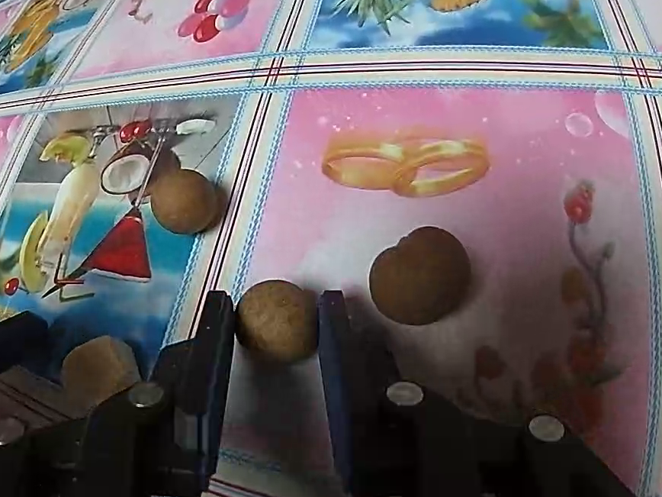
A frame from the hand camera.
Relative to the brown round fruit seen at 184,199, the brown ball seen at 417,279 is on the right in the image.
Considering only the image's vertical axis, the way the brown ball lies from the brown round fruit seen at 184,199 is down.
